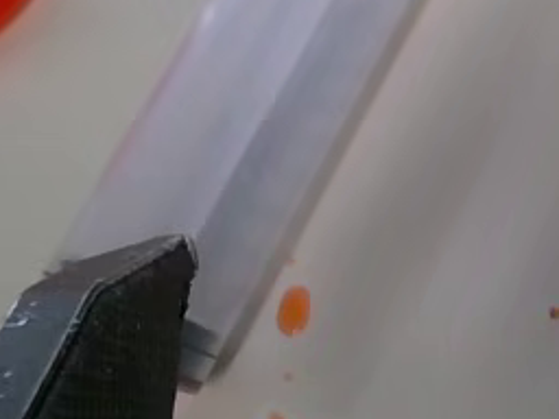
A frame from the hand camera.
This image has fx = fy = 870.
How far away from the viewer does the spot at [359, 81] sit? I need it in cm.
About 17.7 cm.

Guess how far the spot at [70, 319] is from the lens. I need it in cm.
About 7.4 cm.

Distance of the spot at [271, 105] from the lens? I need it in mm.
Depth: 175 mm.

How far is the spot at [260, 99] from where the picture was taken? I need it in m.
The spot at [260, 99] sits about 0.176 m away.

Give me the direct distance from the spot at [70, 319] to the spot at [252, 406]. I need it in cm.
I'd say 8.9 cm.

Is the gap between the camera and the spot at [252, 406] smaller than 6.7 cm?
nope

